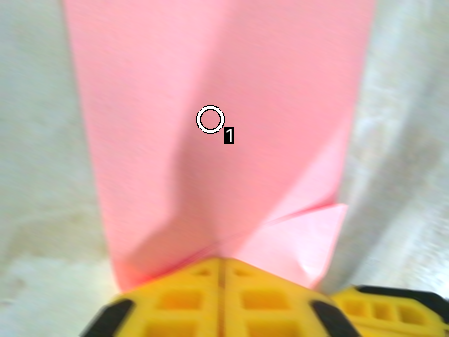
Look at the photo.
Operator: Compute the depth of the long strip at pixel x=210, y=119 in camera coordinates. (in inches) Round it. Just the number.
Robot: 3
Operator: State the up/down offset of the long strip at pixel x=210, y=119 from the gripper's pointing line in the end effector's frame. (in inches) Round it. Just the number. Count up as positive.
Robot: 2
